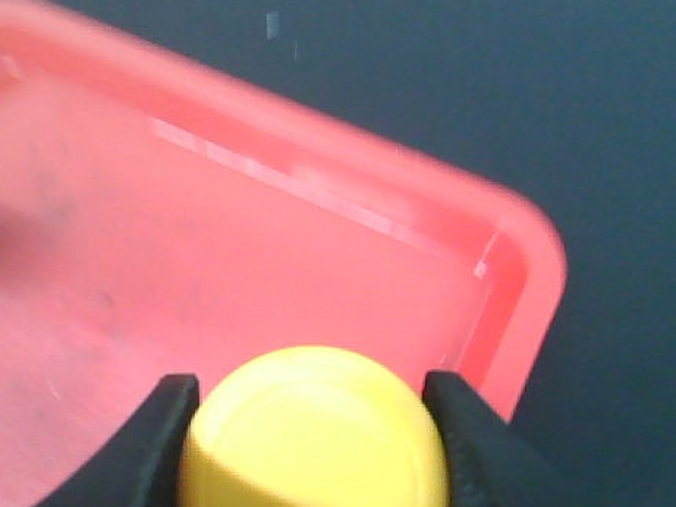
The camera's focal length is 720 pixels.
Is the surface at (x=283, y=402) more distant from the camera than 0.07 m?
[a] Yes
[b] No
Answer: a
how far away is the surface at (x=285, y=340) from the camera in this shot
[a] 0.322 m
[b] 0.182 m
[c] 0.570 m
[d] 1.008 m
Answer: a
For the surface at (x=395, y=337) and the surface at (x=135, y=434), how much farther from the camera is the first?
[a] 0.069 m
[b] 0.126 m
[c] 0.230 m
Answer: c
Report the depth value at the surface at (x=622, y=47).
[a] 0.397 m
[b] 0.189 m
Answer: a
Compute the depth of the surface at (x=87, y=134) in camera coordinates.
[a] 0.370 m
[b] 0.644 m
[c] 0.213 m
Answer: a
